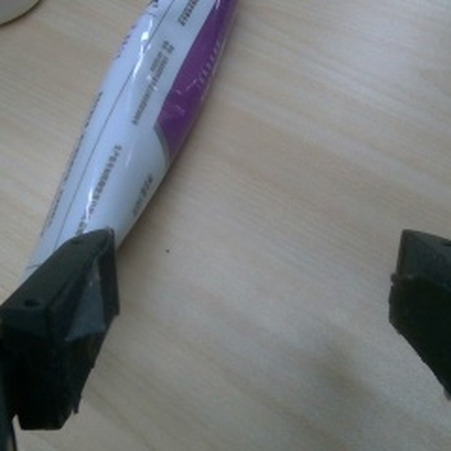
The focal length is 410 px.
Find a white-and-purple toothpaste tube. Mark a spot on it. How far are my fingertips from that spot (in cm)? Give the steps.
Where the fingertips would meet: pixel (249, 249), depth ≈ 11.2 cm
White-and-purple toothpaste tube: pixel (149, 98), depth ≈ 14.2 cm
Forward = object depth − fingertip depth = 14.2 − 11.2 = 3.0 cm
Right of the fingertips ≈ -3.2 cm
Down from the fingertips ≈ -5.1 cm
Total distance = √(forward² + right² + down²) = √(3.0² + (-3.2)² + (-5.1)²) = 6.7 cm
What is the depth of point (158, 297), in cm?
13.7
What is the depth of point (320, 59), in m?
0.192
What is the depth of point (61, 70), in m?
0.188
